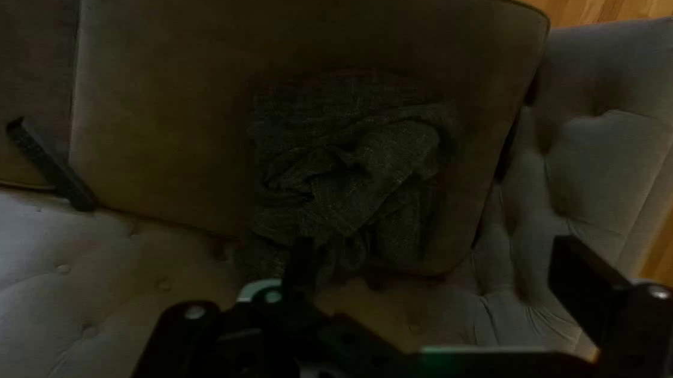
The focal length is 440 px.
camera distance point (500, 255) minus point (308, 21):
6.1 inches
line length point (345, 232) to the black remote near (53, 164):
20.8 inches
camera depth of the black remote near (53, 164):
31.1 inches
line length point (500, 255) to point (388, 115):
16.4 inches
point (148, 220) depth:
34.2 inches
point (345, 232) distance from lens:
27.6 inches
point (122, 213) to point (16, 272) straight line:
7.8 inches
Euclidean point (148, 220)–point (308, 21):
19.1 inches
